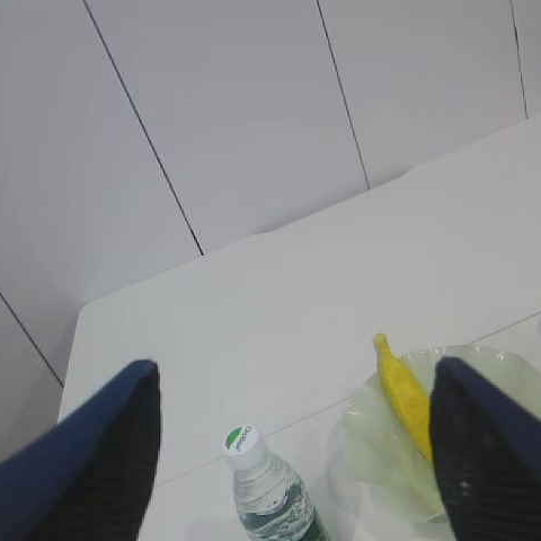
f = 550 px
end effector lateral offset to the bottle: left: 11 millimetres
the bottle observed depth: 435 millimetres
hand-cam up/down offset from the tool axis to the bottle: down: 268 millimetres
